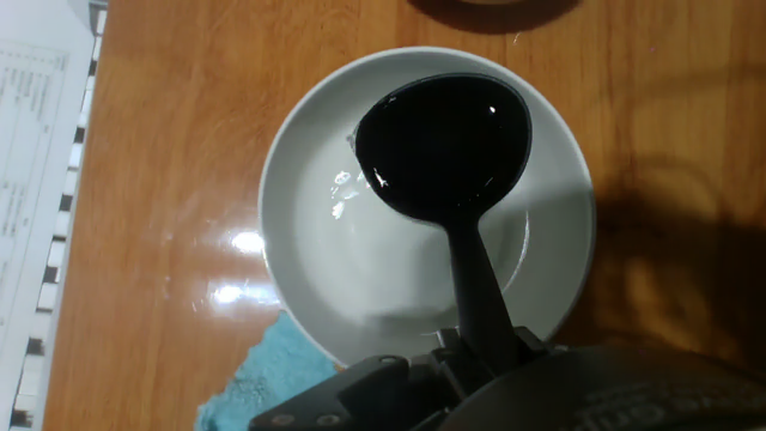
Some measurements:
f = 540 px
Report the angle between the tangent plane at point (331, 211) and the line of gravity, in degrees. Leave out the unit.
61
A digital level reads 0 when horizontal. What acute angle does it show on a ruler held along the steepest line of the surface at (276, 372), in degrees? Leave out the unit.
5
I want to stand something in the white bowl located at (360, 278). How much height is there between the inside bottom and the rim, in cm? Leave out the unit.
7.4
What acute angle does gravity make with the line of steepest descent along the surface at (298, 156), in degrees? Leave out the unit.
19
